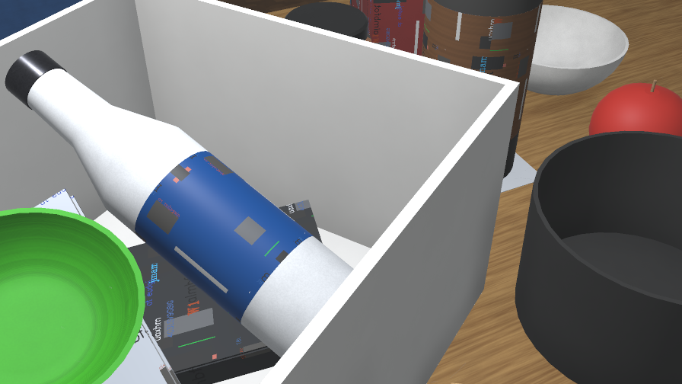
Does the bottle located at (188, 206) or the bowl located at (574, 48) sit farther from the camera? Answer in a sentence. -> I think the bowl.
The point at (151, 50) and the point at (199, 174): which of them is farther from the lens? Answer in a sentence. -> It's the point at (151, 50).
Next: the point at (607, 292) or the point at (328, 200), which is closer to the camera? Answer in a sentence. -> I'd say the point at (607, 292).
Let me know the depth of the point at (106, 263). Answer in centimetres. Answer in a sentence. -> The point at (106, 263) sits about 37.2 cm away.
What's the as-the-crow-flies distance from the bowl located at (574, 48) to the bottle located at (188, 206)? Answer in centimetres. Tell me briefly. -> About 55.0 cm.
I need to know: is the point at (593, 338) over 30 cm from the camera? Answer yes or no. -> Yes.
